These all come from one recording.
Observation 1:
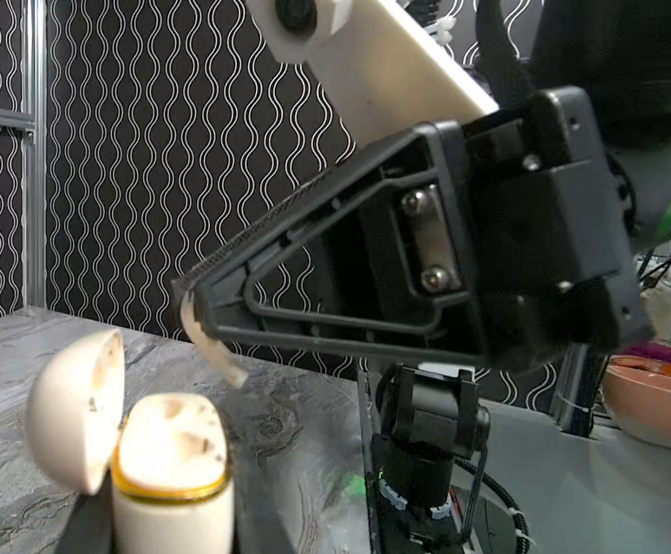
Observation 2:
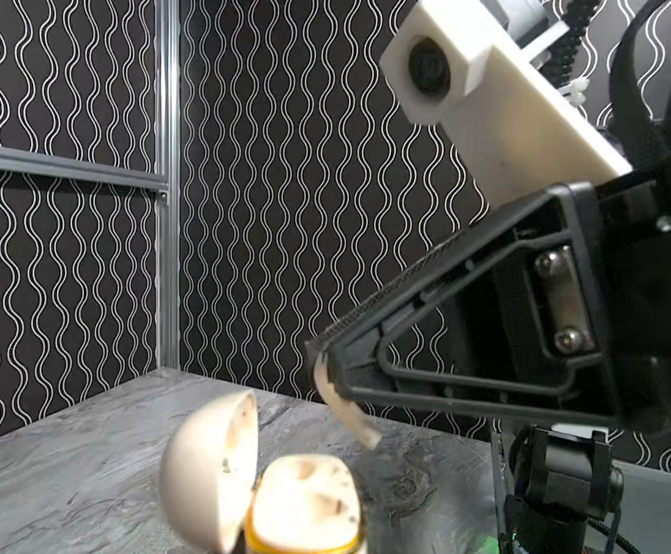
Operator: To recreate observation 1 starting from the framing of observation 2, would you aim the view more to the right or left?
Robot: right
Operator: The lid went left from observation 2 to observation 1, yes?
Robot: yes
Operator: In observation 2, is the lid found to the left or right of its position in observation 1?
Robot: right
